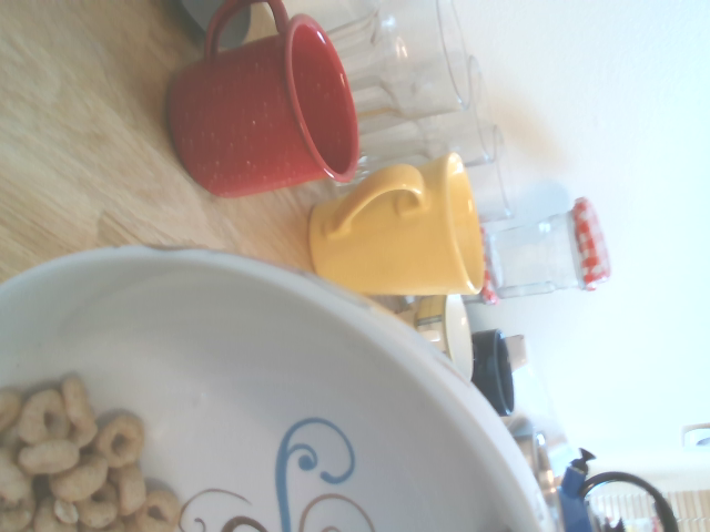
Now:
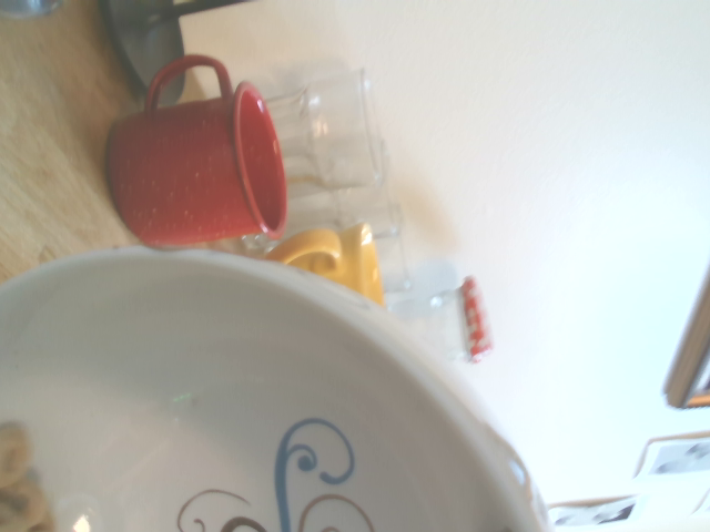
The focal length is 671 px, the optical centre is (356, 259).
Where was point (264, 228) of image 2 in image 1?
[329, 174]
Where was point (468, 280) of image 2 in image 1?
[579, 203]
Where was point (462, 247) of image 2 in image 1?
[570, 167]
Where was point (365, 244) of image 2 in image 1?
[455, 174]
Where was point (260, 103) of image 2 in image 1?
[320, 35]
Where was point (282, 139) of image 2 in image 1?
[353, 70]
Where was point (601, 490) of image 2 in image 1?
out of view
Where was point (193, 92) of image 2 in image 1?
[264, 27]
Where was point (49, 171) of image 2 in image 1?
[102, 134]
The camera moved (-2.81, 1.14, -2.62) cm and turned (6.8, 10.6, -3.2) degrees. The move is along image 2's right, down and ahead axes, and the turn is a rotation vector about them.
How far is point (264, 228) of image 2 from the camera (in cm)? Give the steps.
In image 1: (329, 174)
Lens distortion: small
Corrected for the turn = (329, 174) rotated by (-6.8, -10.6, 3.2) degrees = (206, 248)
Parallax in x = 206 - 264 = -58 px
Pixels from centre = 206 - 356 = -150 px
Depth = (focal length · move right - pixels from centre · move ahead) / parallax = (671 · (-2.81) - (-150) · (-2.62)) / (-58) = (-1885.51 - 393) / (-58) = -2278.51 / (-58) = 39.3 cm
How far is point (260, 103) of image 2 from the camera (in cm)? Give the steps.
In image 1: (320, 35)
Lens distortion: small
Corrected for the turn = (320, 35) rotated by (-6.8, -10.6, 3.2) degrees = (206, 111)
Parallax in x = 206 - 260 = -54 px
Pixels from centre = 206 - 356 = -150 px
Depth = (focal length · move right - pixels from centre · move ahead) / parallax = (671 · (-2.81) - (-150) · (-2.62)) / (-54) = (-1885.51 - 393) / (-54) = -2278.51 / (-54) = 42.2 cm
